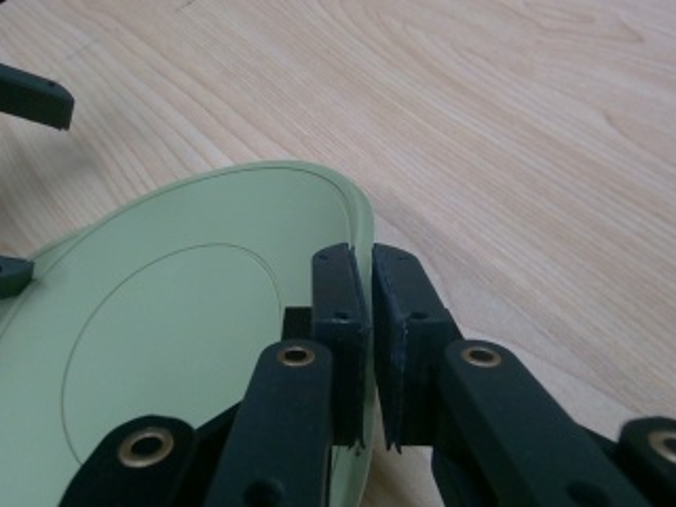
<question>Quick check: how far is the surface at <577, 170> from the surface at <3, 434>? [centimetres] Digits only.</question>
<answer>22.7</answer>
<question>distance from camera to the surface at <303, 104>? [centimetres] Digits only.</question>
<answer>23.1</answer>
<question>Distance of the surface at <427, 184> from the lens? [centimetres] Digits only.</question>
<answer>18.9</answer>
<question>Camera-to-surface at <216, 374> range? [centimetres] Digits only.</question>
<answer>14.5</answer>
